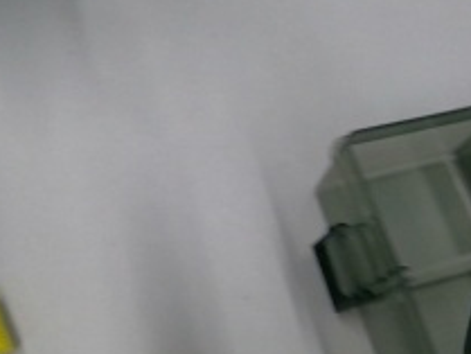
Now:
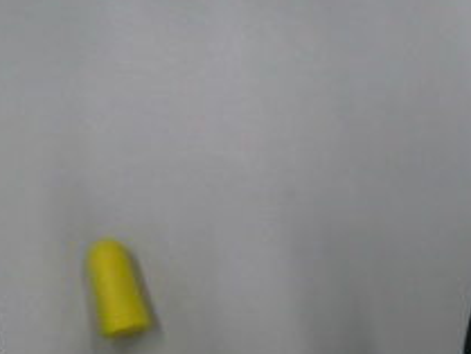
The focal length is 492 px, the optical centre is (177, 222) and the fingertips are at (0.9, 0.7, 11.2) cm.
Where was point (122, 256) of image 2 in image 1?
out of view
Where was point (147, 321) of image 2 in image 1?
[11, 346]
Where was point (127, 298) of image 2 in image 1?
out of view
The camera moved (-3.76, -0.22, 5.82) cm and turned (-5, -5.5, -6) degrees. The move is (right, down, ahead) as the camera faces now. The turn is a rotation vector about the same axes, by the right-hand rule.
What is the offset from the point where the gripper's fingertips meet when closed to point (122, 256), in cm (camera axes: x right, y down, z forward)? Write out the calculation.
Match in image 1: out of view, so can't triangulate
Estimated depth ~ 12.6 cm
Right of the camera = (x - centre x) * depth / focal length = (122 - 177) * 12.6 / 492 = -1.4 cm
Down from the camera = (y - centre y) * depth / focal length = (256 - 222) * 12.6 / 492 = 0.9 cm
From the fingertips = (right, down, depth) - fingertips = (-1.4, 0.9, 12.6) - (0.9, 0.7, 11.2) = (-2.3, 0.2, 1.4) cm
If I closed now, would that point be between the fingertips? maybe
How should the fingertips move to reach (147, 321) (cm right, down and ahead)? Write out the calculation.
Match in image 1: (11, 346)
Lens distortion: small
With the camera's turn undone = (11, 346) rotated by (5, 5.5, 6) degrees = (55, 284)
Parallax in x = 55 - 147 = -92 px
Pixels from centre = 55 - 177 = -122 px
Depth = (focal length * move right - pixels from centre * move ahead) / parallax = (492 * (-3.76) - (-122) * 5.82) / (-92) = (-1849.92 - (-710.04)) / (-92) = -1139.88 / (-92) = 12.4 cm
Right of the camera = (x - centre x) * depth / focal length = (147 - 177) * 12.4 / 492 = -0.8 cm
Down from the camera = (y - centre y) * depth / focal length = (321 - 222) * 12.4 / 492 = 2.5 cm
From the fingertips = (right, down, depth) - fingertips = (-0.8, 2.5, 12.4) - (0.9, 0.7, 11.2) = (-1.7, 1.8, 1.2) cm
If I closed now, would that point be between the fingertips? no
